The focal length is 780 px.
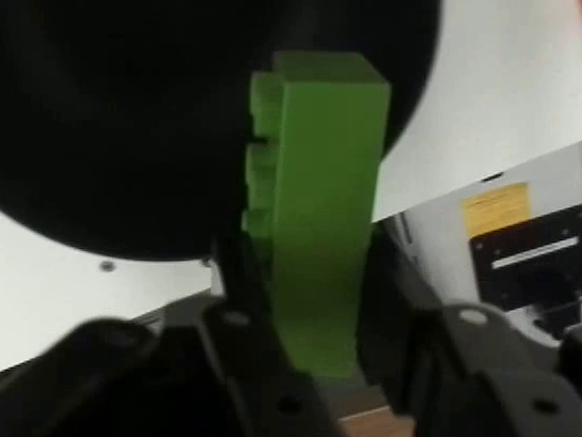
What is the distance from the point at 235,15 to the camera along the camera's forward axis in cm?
30.5

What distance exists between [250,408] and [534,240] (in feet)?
3.189

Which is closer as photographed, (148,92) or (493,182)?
(148,92)

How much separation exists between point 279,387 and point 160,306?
0.305m

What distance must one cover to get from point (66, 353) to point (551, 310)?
1.058 meters

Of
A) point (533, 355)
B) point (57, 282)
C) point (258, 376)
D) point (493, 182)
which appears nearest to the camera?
point (258, 376)

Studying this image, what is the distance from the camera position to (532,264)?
1044 millimetres

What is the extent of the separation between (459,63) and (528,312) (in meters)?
0.814

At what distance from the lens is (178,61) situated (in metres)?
0.311

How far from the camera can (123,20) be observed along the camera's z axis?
0.976 ft

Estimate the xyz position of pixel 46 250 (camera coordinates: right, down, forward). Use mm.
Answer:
(-117, 15, 363)

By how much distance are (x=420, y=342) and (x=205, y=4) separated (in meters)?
0.197

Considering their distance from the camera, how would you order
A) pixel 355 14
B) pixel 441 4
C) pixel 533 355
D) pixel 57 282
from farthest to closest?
pixel 57 282
pixel 355 14
pixel 441 4
pixel 533 355

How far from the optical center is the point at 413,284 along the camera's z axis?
0.150 metres

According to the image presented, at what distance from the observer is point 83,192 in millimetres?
291

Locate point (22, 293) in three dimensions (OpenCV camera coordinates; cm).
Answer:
(-13.4, 3.7, 37.6)

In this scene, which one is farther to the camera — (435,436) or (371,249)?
(371,249)

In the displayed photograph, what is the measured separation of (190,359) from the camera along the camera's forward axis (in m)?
0.120

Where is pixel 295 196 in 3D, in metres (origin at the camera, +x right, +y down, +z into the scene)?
(0.000, -0.004, 0.157)

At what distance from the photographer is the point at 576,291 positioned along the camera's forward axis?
1.080 metres

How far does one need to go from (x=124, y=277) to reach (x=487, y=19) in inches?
7.82

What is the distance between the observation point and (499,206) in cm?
97.7

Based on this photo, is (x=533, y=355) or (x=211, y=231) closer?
(x=533, y=355)
